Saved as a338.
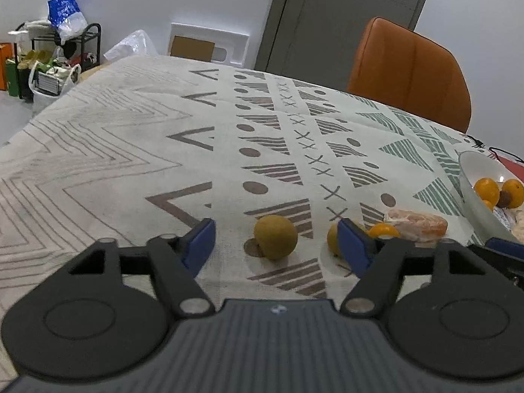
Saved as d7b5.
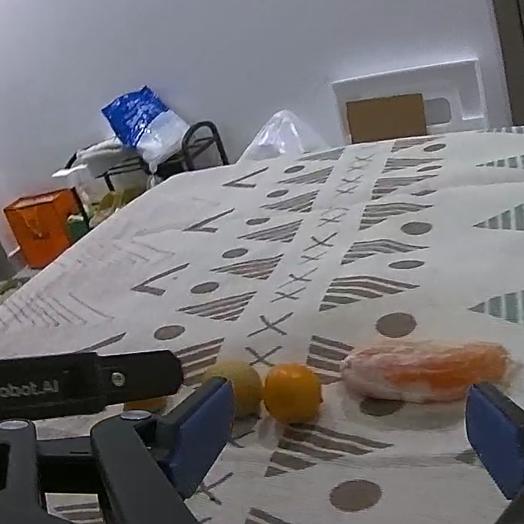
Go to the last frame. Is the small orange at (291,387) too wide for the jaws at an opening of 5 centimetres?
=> No.
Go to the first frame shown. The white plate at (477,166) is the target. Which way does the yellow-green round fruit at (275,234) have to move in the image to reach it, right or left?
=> Right.
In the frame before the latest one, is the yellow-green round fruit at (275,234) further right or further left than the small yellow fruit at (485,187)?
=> Left.
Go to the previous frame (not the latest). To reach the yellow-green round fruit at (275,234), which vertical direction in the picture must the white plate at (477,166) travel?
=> Down.
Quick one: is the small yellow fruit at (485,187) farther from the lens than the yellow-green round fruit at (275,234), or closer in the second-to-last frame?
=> Farther.
